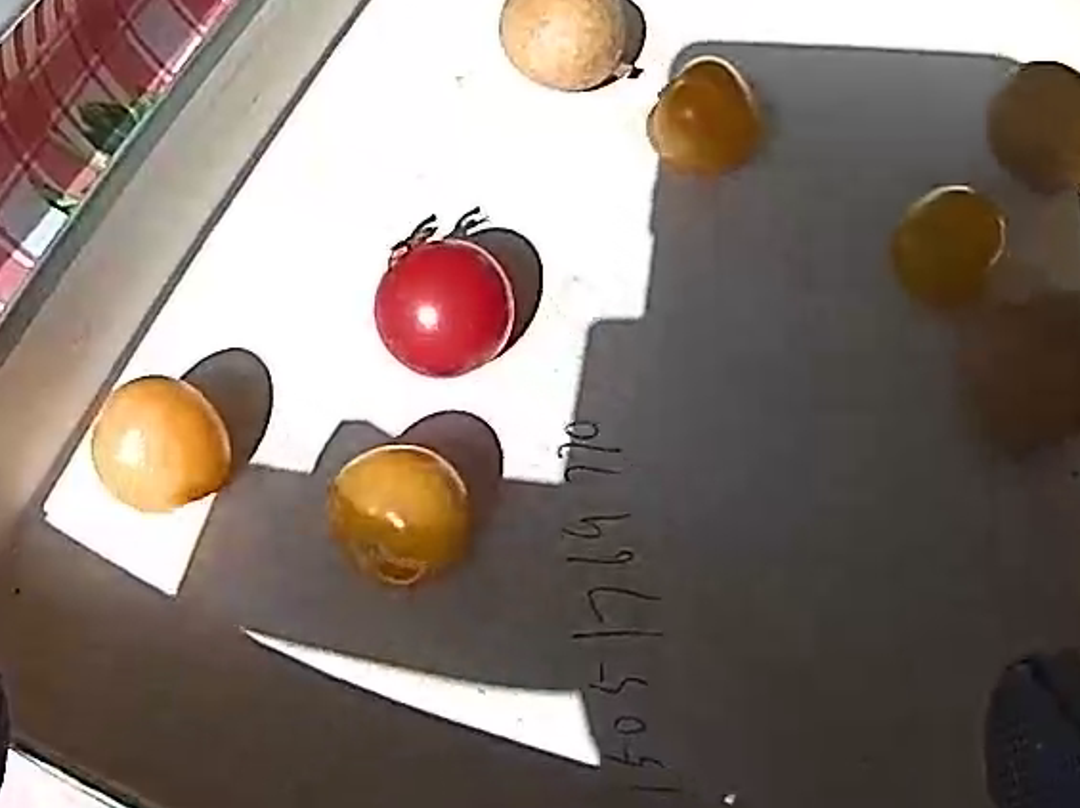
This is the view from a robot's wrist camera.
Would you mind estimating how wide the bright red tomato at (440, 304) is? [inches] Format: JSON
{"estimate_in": 0.9}
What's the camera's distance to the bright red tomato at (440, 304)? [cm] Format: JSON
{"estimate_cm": 18.8}
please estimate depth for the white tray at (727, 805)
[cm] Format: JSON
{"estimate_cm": 15.7}
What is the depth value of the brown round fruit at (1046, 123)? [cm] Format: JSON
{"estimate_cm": 21.1}
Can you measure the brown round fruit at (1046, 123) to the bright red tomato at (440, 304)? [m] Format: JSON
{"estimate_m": 0.124}
